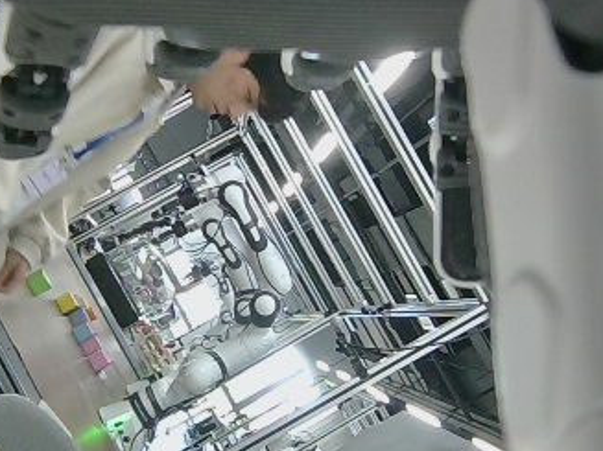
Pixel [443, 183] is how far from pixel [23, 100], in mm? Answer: Roughly 87 mm.
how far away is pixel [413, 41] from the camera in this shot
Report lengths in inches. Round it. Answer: 4 in or so.
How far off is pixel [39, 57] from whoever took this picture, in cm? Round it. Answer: Its depth is about 15 cm.
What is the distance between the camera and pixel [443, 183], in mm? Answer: Estimated at 179 mm.
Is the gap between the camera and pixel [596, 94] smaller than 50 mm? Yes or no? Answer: no
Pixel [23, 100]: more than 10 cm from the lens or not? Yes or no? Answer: yes
